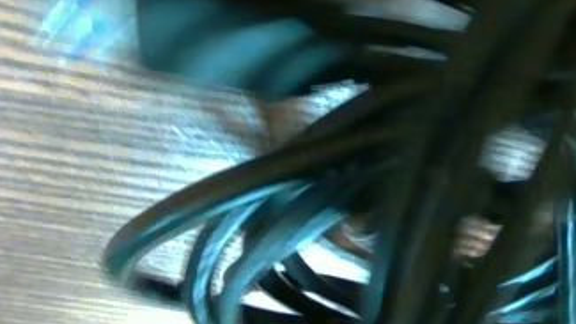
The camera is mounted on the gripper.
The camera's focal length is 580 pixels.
Question: Compute the depth of point 32,20 in camera coordinates. Answer in mm. A rough figure will do. Reply in plain English.
Answer: Point 32,20 lies at roughly 104 millimeters from the camera.

Question: Compute the depth of point 527,25 in camera coordinates. Answer in mm. A rough figure will do. Reply in plain English.
Answer: Point 527,25 lies at roughly 84 millimeters from the camera.

Question: Compute the depth of point 280,30 in camera coordinates. Answer in mm. A rough figure will do. Reply in plain English.
Answer: Point 280,30 lies at roughly 97 millimeters from the camera.

Question: Compute the depth of point 546,185 in camera coordinates. Answer in mm. A rough figure will do. Reply in plain English.
Answer: Point 546,185 lies at roughly 100 millimeters from the camera.

Question: Compute the depth of point 68,170 in camera coordinates. Answer in mm. A rough figure will do. Reply in plain English.
Answer: Point 68,170 lies at roughly 130 millimeters from the camera.

Question: Compute the depth of point 280,11 in camera coordinates. Answer in mm. A rough figure will do. Reply in plain English.
Answer: Point 280,11 lies at roughly 94 millimeters from the camera.

Question: What distance is point 50,11 from the camera at in mm? A rough figure will do. Reply in plain English.
Answer: Point 50,11 sits 102 millimeters from the camera.

